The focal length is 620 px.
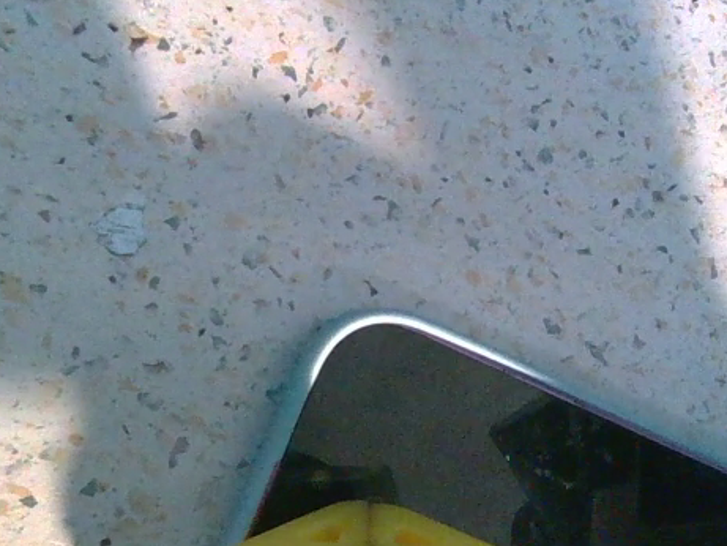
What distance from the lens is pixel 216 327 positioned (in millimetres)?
102

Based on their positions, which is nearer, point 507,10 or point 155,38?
point 155,38

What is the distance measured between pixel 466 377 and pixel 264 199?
47mm

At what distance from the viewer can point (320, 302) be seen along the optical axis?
4.25 inches

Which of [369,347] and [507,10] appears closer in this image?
[369,347]

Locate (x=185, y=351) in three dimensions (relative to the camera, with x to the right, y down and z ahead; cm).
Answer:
(-2.9, 1.3, 9.9)

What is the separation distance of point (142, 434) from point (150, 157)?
45mm

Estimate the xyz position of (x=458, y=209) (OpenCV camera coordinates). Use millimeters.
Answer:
(18, -12, 119)

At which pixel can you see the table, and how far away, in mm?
(327, 127), 113 mm

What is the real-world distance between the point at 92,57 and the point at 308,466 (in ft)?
0.249

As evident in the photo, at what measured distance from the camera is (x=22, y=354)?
0.092 metres

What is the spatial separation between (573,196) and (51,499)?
0.362 feet

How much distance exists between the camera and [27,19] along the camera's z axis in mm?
100

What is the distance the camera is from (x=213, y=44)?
109 millimetres

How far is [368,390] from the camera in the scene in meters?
0.103

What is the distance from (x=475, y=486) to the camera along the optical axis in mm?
108

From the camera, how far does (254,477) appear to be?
0.326 ft

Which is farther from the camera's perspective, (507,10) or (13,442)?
(507,10)
